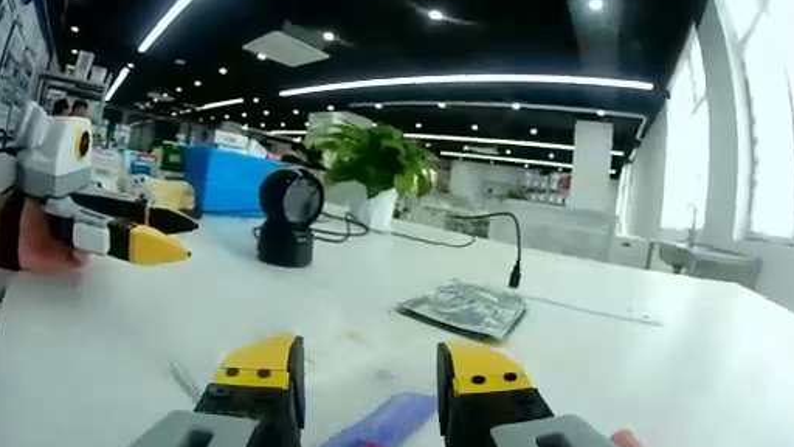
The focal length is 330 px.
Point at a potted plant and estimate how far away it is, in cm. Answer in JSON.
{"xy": [374, 157], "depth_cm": 90.5}
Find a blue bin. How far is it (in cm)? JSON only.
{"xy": [227, 177], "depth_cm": 67.4}
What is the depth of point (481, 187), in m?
5.032
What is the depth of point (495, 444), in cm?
5.0
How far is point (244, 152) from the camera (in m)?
0.703
